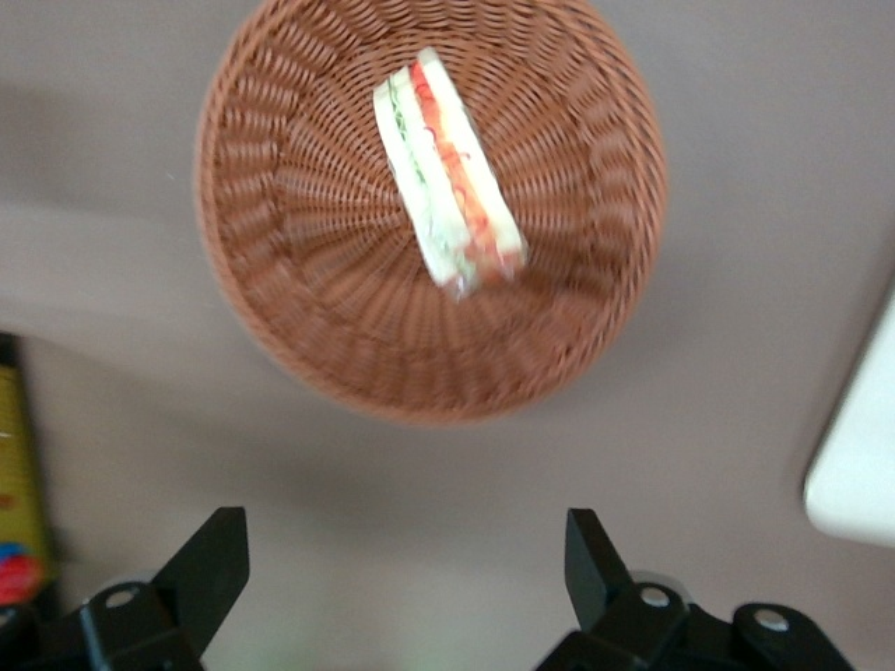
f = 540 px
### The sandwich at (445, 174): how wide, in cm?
4.9 cm

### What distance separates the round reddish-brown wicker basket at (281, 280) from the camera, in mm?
390 mm

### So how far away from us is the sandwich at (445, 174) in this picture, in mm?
282 mm

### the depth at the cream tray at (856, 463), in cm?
42.0 cm

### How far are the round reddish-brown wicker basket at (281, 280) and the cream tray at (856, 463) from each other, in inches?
18.1 in

